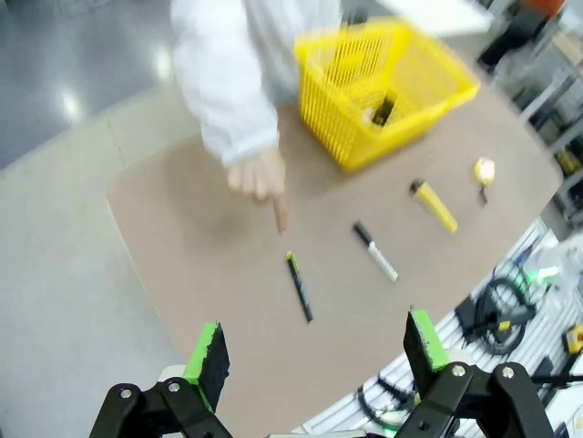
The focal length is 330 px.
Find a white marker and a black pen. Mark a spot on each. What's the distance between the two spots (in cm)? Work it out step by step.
White marker: pixel (359, 228), depth ~ 63.1 cm
Black pen: pixel (290, 257), depth ~ 59.3 cm
Gap across the image ~ 14.4 cm
Depth gap = 63.1 - 59.3 = 3.8 cm
Total distance = sqrt(gap across the image**2 + depth gap**2) = sqrt(14.4**2 + 3.8**2) = 14.9 cm
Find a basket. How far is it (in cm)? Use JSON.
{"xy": [359, 66], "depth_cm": 71.1}
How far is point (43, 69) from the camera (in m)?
1.742
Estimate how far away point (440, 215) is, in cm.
67.3
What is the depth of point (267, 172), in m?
0.481
